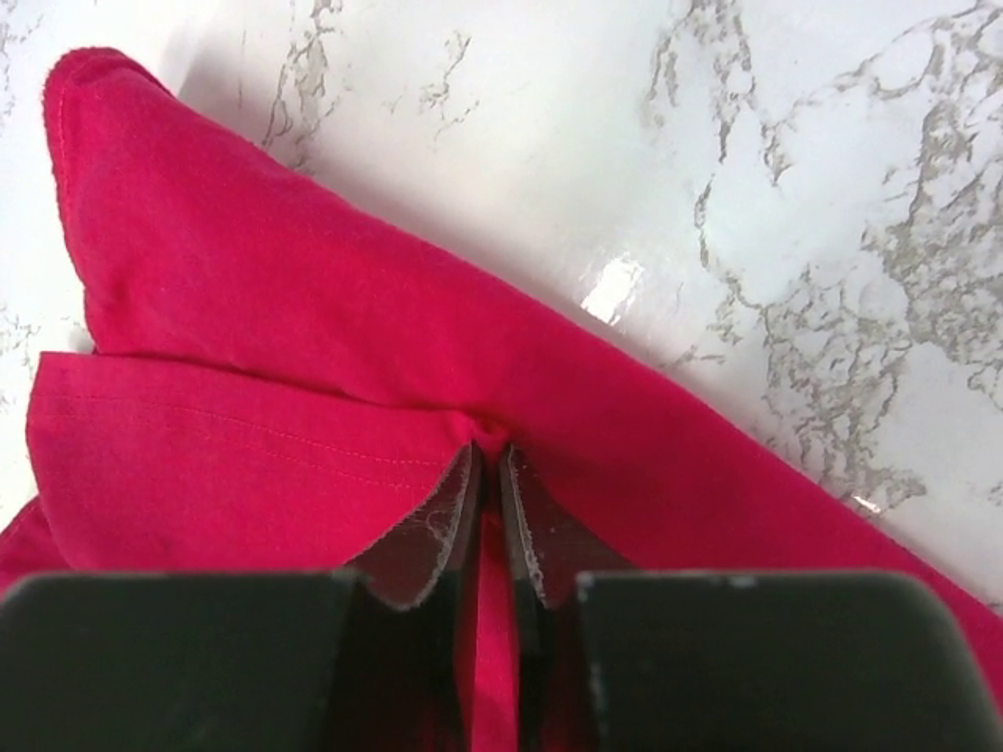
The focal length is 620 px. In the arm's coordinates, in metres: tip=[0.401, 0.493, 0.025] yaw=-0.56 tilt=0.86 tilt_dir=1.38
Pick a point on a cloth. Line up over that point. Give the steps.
Cloth: pixel (298, 361)
Where the gripper would land: (490, 463)
Offset right in the image ≈ -0.052 m
Offset up in the image ≈ 0.024 m
Image right, in the arm's axes = (cos(yaw), sin(yaw)) = (cos(-0.56), sin(-0.56)) = (0.847, -0.531)
Image up, in the arm's axes = (-sin(yaw), cos(yaw)) = (0.531, 0.847)
Move = offset right × image right + offset up × image up = -0.052 × (0.847, -0.531) + 0.024 × (0.531, 0.847) = (-0.031, 0.048) m
New position = tip + move = (0.401, 0.493) + (-0.031, 0.048) = (0.370, 0.541) m
Distance to move = √((-0.031)² + 0.048²) = 0.057 m
Lined up to begin with (within 0.02 m)? 0.057 ≥ 0.02, so no
